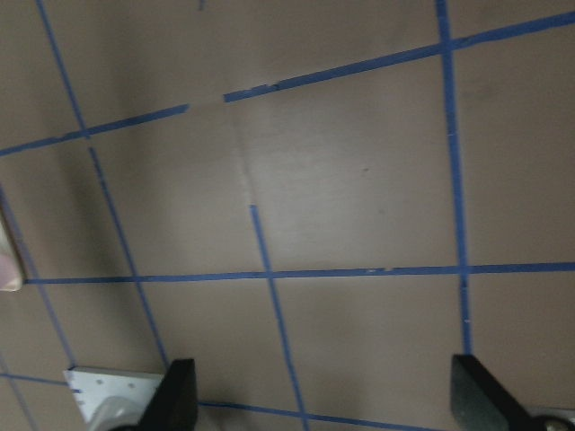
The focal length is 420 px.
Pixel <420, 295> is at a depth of 506 mm.
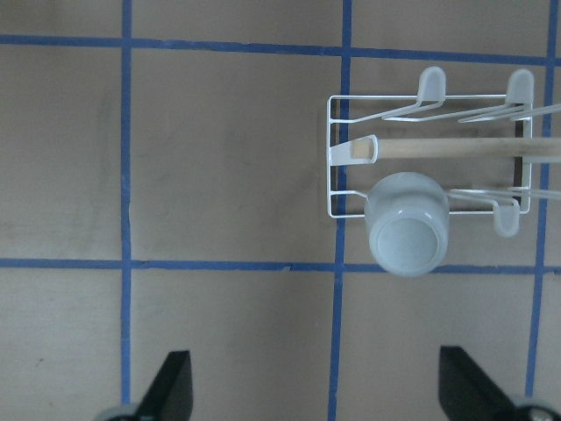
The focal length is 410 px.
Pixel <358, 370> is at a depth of 478 mm.
